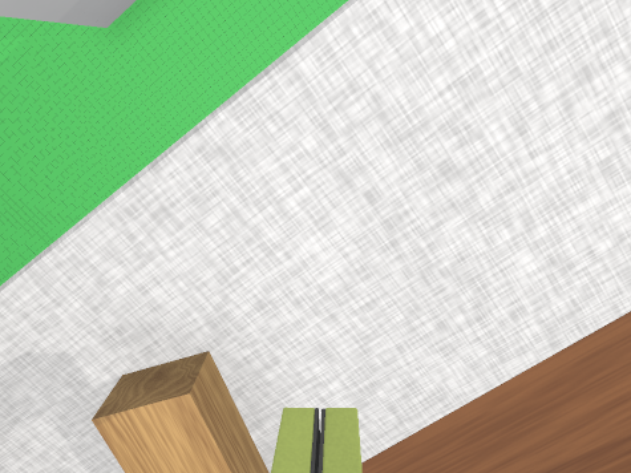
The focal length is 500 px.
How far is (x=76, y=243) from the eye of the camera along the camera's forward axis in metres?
0.209

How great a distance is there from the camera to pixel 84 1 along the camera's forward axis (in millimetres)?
699

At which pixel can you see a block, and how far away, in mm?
(187, 453), 204 mm

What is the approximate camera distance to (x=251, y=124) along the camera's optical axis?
0.189m

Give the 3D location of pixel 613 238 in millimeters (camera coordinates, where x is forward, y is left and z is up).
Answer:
(196, -118, -1)

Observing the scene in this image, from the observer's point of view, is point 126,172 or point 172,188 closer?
point 172,188

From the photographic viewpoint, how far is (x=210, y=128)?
0.190m

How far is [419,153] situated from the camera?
0.189 m

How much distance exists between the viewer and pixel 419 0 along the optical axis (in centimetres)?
17.3

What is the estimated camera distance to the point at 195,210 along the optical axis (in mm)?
201

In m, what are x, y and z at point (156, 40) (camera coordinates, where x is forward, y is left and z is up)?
(0.841, 0.256, 0.314)

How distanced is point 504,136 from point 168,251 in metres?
0.138

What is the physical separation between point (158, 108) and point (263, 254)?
74.7 cm

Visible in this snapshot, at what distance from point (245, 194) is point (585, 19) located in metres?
0.134

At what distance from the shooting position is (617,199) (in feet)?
0.626

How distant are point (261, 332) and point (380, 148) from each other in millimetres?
94
